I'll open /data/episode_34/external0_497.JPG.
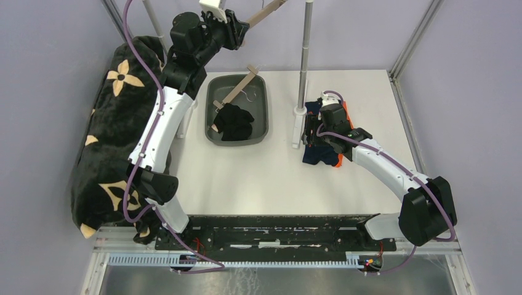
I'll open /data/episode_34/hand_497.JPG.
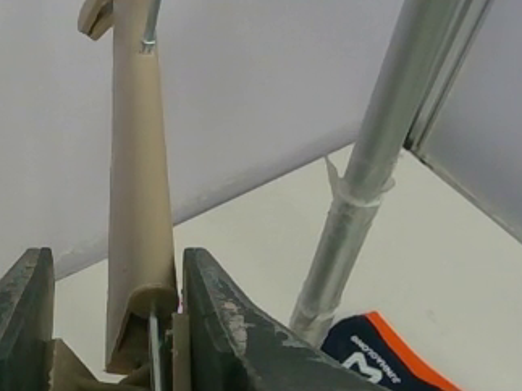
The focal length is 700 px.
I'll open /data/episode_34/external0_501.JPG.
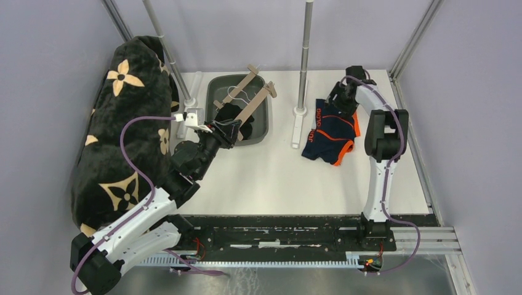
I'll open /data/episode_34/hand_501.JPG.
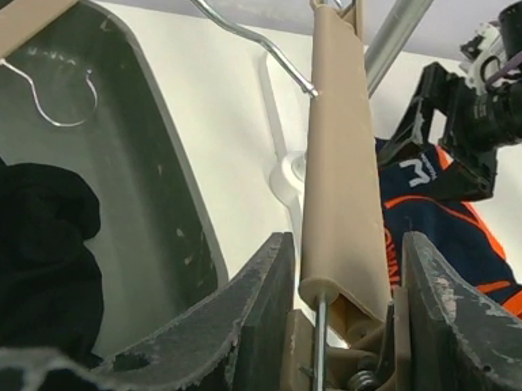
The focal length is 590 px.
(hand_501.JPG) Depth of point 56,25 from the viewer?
0.545 m.

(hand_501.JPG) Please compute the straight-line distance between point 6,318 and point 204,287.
0.121 m.

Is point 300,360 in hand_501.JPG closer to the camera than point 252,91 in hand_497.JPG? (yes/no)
Yes.

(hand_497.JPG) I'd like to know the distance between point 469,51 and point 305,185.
0.256 m.

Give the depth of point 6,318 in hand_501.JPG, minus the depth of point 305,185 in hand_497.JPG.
-0.490 m.

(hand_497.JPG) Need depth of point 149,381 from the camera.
0.139 m.

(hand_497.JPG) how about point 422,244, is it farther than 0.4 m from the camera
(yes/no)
Yes.

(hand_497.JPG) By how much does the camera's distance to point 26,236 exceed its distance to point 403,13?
0.358 m.

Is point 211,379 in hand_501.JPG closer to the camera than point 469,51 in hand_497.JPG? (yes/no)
Yes.

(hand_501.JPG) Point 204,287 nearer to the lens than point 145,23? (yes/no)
Yes.

